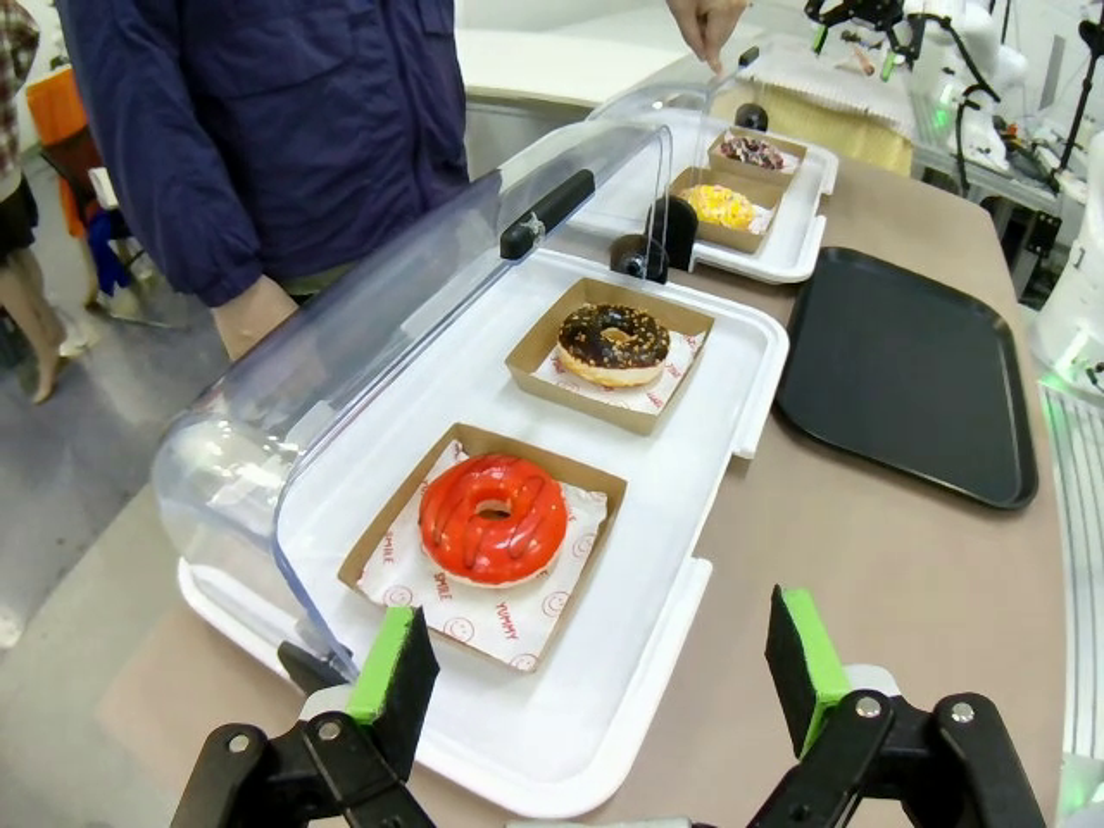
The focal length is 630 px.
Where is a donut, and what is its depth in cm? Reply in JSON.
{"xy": [492, 516], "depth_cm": 38.4}
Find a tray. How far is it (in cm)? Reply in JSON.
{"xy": [903, 371], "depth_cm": 53.9}
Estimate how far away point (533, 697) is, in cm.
33.0
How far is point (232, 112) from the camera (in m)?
0.501
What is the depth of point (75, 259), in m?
2.498
